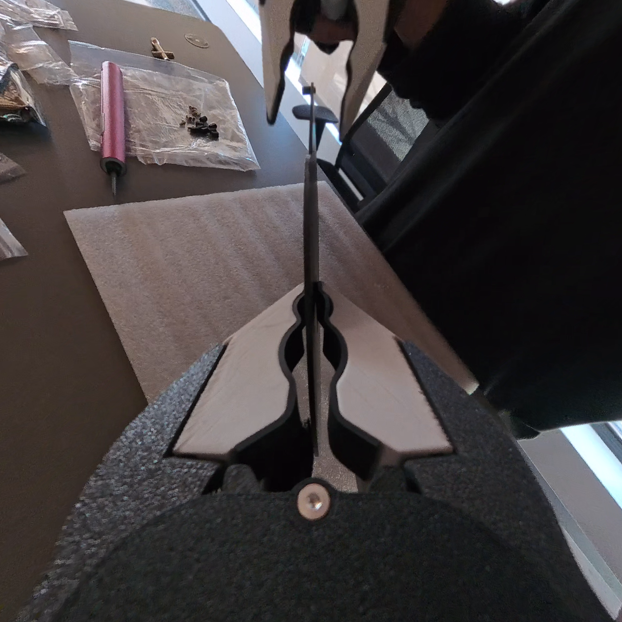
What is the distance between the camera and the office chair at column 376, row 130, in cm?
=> Its depth is about 143.9 cm.
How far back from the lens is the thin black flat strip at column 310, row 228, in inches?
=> Close to 4.9 in.
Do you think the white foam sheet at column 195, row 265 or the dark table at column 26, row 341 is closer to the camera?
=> It's the dark table.
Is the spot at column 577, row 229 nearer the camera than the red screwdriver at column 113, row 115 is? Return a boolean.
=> true
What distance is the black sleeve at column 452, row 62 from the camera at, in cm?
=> Maybe 30.3 cm.
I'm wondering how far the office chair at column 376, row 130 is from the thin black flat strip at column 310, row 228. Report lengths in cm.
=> It comes to 160.4 cm.
